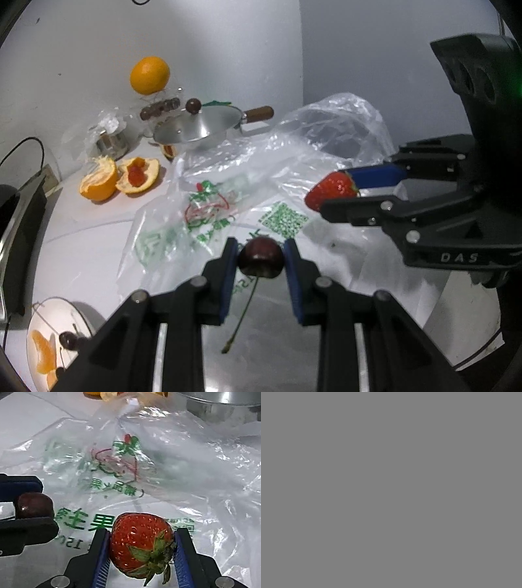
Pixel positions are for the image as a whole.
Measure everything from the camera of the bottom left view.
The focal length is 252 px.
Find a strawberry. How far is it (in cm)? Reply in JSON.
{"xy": [138, 546], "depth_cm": 10.6}
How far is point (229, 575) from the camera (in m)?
0.176
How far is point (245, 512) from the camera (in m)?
0.190
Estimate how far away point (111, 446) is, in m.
0.254
